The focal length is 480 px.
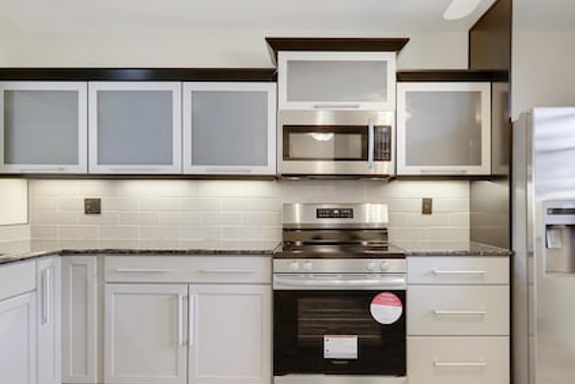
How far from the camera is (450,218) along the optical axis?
334 cm

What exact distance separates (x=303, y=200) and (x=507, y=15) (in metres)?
1.70

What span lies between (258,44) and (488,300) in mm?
2255

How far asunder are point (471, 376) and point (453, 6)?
1980 mm

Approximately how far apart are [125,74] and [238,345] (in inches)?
72.3

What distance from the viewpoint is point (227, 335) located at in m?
2.75

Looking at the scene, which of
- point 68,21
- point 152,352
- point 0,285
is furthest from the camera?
point 68,21

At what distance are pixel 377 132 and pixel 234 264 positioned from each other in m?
1.19

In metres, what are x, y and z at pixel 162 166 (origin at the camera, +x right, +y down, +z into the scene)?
(-0.80, -0.16, 3.13)

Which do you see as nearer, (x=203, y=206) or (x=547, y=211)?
(x=547, y=211)

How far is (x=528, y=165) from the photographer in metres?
2.53

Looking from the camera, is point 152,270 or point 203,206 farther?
point 203,206

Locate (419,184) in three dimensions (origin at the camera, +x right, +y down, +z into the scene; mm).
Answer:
(928, -51, 3344)

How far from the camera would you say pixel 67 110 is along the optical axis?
3.16 m

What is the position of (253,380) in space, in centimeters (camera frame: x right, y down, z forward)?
(-19, 108, 273)

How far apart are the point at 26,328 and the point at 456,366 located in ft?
7.61

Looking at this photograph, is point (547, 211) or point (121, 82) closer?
point (547, 211)

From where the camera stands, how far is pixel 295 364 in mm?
2660

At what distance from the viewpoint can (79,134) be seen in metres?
3.15

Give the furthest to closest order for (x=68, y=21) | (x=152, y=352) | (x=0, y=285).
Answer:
1. (x=68, y=21)
2. (x=152, y=352)
3. (x=0, y=285)

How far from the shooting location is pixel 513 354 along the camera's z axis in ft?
8.74

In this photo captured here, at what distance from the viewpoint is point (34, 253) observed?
255cm

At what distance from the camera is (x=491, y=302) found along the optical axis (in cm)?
268
